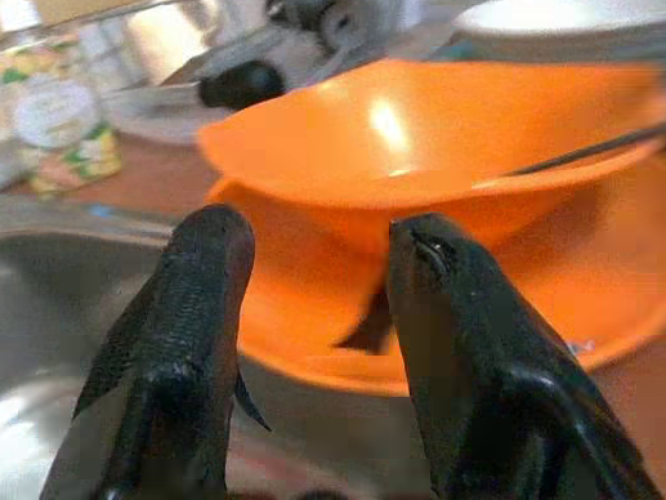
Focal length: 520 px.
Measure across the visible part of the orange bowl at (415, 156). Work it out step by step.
True size ≈ 15.8 cm
Edge pixels: (206, 156), (646, 156)
Size in the image = 646 - 206 = 440 px
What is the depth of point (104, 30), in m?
0.564
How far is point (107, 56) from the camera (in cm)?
56.9
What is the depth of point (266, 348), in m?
0.171
